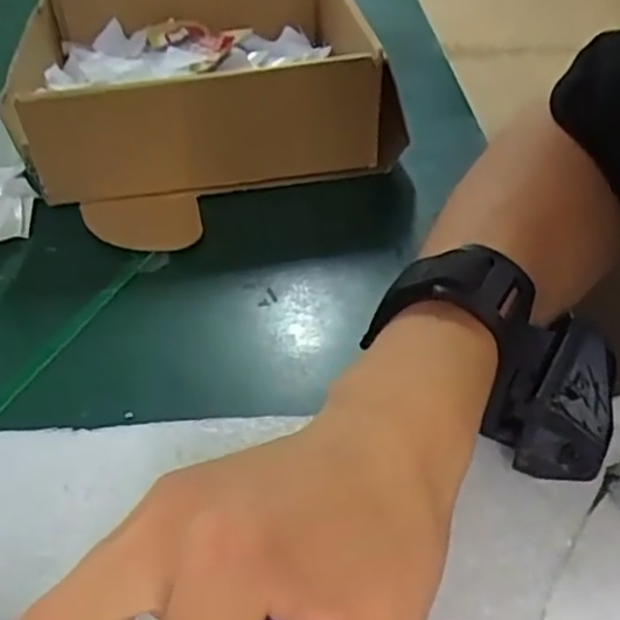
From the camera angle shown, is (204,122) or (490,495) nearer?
(490,495)

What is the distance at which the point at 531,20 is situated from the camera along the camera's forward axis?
902 mm

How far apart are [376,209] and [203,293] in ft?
0.431

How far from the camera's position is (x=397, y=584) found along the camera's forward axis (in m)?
0.188

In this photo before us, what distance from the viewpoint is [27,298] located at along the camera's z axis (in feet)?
1.222

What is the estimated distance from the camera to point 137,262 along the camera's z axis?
0.385 m

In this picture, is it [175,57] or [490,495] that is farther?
[175,57]

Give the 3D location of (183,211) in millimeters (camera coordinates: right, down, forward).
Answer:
(-76, -59, 441)

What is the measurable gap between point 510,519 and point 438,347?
7.0cm

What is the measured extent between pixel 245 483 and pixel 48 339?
195 millimetres

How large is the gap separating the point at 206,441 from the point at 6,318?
144mm

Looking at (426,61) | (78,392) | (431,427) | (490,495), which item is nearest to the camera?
(431,427)

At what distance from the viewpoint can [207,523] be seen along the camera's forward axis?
0.175 meters

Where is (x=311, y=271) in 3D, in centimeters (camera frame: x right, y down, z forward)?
(0.1, -2.0, 38.2)

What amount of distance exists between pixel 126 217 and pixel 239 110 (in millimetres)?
96

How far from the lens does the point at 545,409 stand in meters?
0.250

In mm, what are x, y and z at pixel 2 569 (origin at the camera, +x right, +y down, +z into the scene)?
(-107, 90, 251)

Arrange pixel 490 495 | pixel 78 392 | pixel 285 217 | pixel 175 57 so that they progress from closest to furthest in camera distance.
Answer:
pixel 490 495 → pixel 78 392 → pixel 285 217 → pixel 175 57

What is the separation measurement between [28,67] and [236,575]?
40.9 centimetres

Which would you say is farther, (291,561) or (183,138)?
(183,138)

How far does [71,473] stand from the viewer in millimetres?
275

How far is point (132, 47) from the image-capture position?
0.515 m

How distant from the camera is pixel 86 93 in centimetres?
37.4
